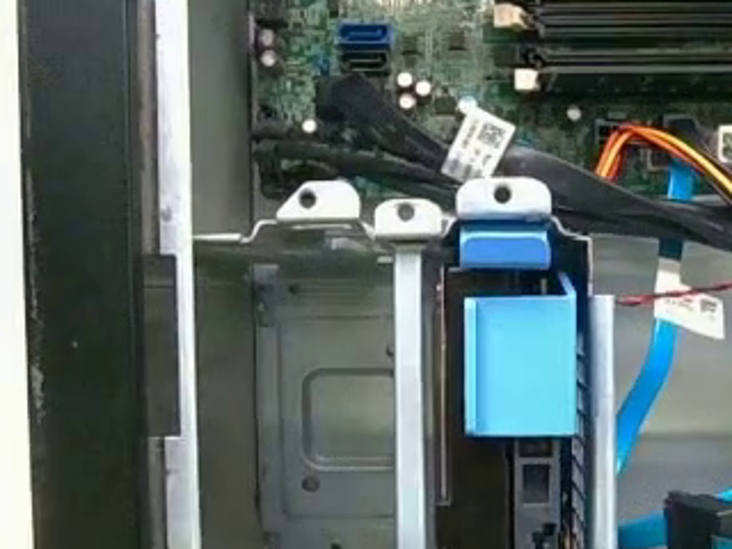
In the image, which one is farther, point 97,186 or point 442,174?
point 442,174

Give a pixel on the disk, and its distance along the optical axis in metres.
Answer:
(520, 449), 0.172 metres

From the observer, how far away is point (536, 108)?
304 mm

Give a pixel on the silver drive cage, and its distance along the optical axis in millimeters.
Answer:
(410, 447), 171 millimeters

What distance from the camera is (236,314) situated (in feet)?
0.984

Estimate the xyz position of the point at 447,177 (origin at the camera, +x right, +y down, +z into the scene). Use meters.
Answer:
(0.022, -0.026, 0.247)

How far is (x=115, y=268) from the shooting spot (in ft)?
0.516

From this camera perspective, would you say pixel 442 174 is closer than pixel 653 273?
Yes

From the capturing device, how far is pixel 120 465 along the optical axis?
0.515 feet

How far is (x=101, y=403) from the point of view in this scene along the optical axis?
15.7 cm

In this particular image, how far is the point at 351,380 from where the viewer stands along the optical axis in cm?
32.7

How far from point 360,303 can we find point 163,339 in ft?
0.550

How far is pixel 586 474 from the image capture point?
0.176m

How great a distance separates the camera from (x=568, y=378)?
0.166 metres

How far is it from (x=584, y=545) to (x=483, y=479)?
26mm

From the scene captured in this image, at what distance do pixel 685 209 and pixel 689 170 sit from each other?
16mm

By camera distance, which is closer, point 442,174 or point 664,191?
point 442,174

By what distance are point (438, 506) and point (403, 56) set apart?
0.181 meters

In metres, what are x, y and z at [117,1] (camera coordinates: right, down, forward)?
(-0.041, -0.045, 0.158)
